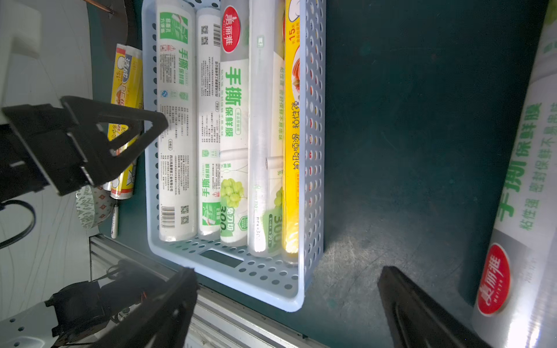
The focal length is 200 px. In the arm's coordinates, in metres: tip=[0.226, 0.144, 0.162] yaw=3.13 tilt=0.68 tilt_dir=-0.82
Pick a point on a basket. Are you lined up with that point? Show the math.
Basket: pixel (275, 282)
Where the gripper would land if it went straight down: (347, 218)
Error right in the picture ≈ -0.055 m
Error up in the picture ≈ -0.054 m
Picture right, in the arm's axes = (cos(yaw), sin(yaw)) = (cos(3.13), sin(3.13)) = (-1.000, 0.012)
Picture up, in the arm's axes = (-sin(yaw), cos(yaw)) = (-0.012, -1.000)
Move = error right × picture right + error up × picture up = -0.055 × (-1.000, 0.012) + (-0.054) × (-0.012, -1.000) = (0.056, 0.053) m
Target = tip + move = (0.226, 0.144) + (0.056, 0.053) = (0.282, 0.197) m
Length of the move = √(0.056² + 0.053²) = 0.077 m
Lined up (within 0.02 m)? 0.077 ≥ 0.02, so no
